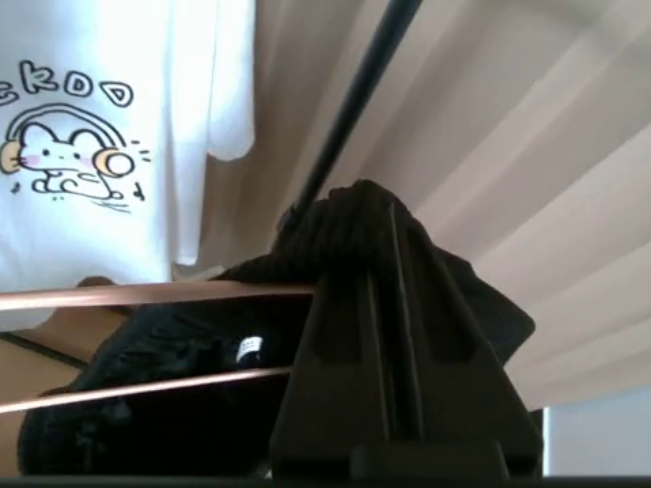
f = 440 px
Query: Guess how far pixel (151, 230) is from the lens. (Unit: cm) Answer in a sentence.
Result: From the viewpoint of this photo, pixel (151, 230) is 71.7 cm away.
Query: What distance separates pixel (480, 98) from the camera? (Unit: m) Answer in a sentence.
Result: From where the picture was taken, pixel (480, 98) is about 0.572 m away.
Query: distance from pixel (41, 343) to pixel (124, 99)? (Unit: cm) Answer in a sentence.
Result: distance from pixel (41, 343) to pixel (124, 99) is roughly 86.0 cm
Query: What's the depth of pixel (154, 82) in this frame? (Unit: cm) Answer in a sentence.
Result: Pixel (154, 82) sits 50.2 cm from the camera.
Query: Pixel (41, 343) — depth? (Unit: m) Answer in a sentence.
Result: Measured from the camera, pixel (41, 343) is 1.095 m away.
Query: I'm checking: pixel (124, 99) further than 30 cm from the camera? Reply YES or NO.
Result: YES
